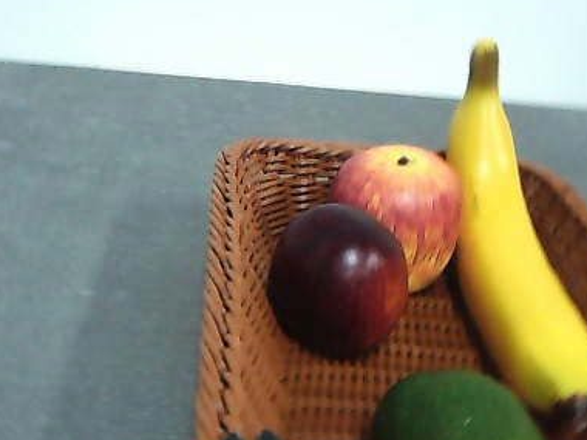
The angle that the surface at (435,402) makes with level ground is 24 deg.
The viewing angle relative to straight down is 63 deg.
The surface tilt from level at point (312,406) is 6 deg.
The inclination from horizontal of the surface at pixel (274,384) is 60 deg.
